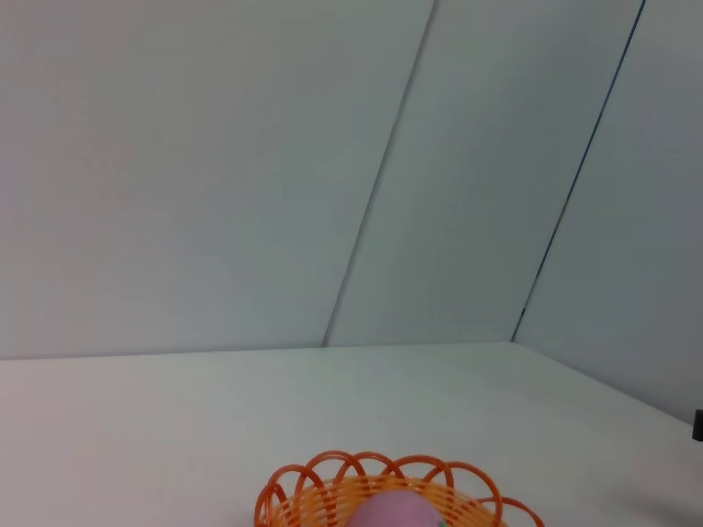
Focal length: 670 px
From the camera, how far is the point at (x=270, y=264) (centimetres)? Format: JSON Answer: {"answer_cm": 59.0}
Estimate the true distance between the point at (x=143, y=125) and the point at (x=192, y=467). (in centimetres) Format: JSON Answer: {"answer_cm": 23.1}
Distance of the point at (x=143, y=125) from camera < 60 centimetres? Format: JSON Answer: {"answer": true}
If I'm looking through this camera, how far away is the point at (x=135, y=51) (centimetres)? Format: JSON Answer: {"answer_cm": 44.0}
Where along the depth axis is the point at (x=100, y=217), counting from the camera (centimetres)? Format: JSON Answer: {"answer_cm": 46.6}
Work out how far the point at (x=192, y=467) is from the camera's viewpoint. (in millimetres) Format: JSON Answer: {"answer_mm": 392}
